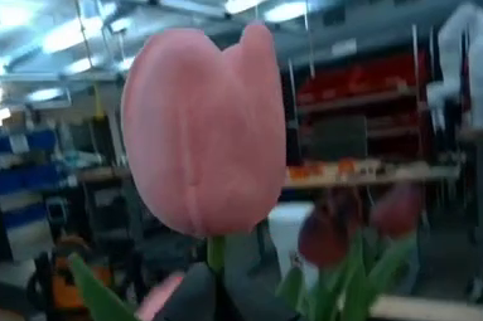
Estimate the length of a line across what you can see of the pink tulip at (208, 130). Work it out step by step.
Physical size ~ 3.7 cm
Edges: (125, 136), (284, 126)
Size in pixels = sqrt((284 - 125)**2 + (136 - 126)**2) = 159 px
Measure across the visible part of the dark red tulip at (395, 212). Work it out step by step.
Physical size ~ 4.1 cm
Edges: (395, 185), (395, 237)
Size in pixels = 237 - 185 = 52 px
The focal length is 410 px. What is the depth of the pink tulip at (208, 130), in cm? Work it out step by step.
Distance from the camera = focal length * physical size / size in pixels = 410 * 3.7 / 159 = 9.5 cm
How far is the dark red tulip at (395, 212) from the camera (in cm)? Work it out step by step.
Distance from the camera = focal length * physical size / size in pixels = 410 * 4.1 / 52 = 32.3 cm
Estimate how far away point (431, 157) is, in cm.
255.6
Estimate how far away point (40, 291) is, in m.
2.956
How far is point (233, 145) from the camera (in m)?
0.090
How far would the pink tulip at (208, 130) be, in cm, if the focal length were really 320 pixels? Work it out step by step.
Distance from the camera = focal length * physical size / size in pixels = 320 * 3.7 / 159 = 7.4 cm
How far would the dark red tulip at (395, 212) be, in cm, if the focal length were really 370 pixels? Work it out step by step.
Distance from the camera = focal length * physical size / size in pixels = 370 * 4.1 / 52 = 29.2 cm
